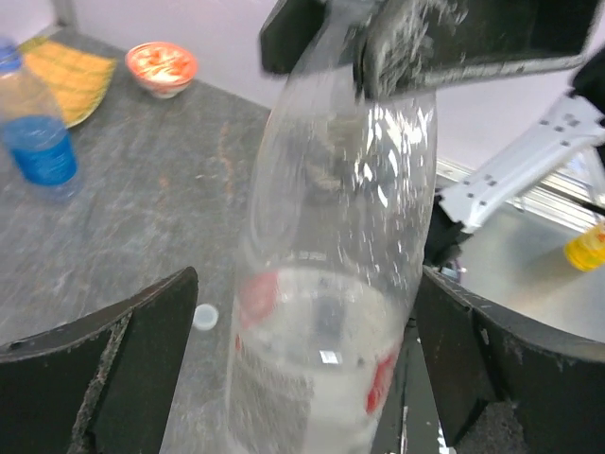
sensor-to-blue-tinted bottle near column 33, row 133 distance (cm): 41.3
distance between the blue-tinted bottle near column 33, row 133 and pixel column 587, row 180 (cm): 114.8
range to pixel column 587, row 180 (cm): 93.3
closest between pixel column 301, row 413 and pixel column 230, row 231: pixel column 301, row 413
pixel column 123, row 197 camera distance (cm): 54.5
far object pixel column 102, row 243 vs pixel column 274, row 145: pixel column 102, row 243
